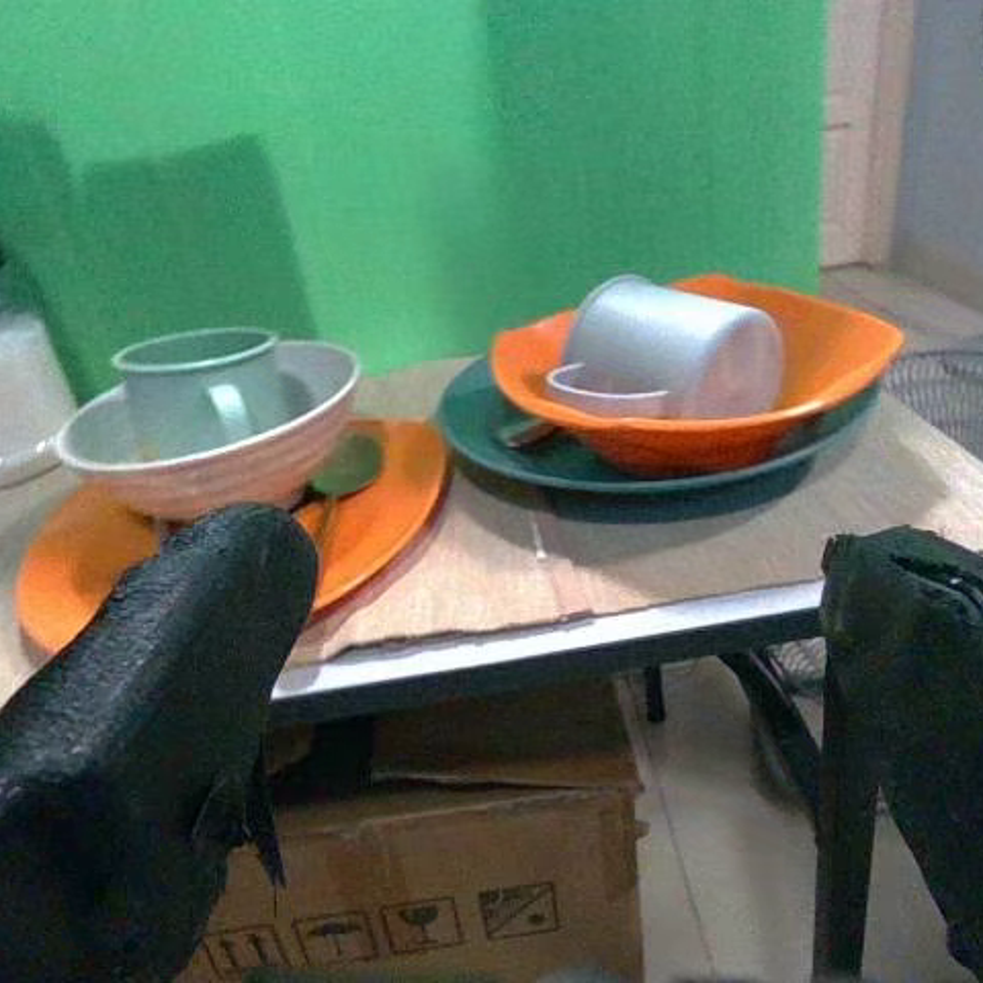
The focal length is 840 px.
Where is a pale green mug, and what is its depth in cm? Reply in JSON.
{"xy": [203, 390], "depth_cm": 38.9}
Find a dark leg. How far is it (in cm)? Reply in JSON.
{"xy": [844, 910], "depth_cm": 52.3}
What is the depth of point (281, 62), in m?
0.519
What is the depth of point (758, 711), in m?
1.120
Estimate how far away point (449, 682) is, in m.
0.325
